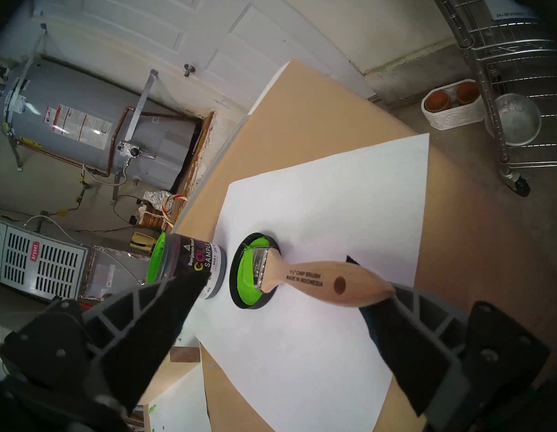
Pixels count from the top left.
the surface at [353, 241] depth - 144 mm
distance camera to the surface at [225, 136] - 1660 mm
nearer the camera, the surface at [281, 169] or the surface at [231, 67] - The surface at [281, 169]
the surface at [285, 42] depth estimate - 946 mm
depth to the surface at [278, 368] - 156 mm
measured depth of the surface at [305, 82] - 265 mm
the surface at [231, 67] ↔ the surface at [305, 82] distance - 1185 mm
